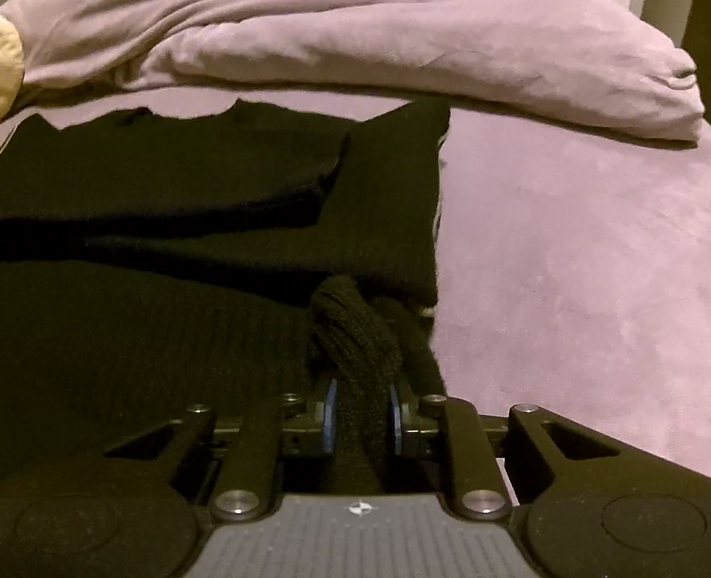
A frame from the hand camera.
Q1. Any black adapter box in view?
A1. No.

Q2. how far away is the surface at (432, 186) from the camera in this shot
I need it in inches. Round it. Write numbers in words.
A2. Eleven inches.

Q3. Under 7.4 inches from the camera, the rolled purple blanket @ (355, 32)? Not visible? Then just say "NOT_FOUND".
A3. No.

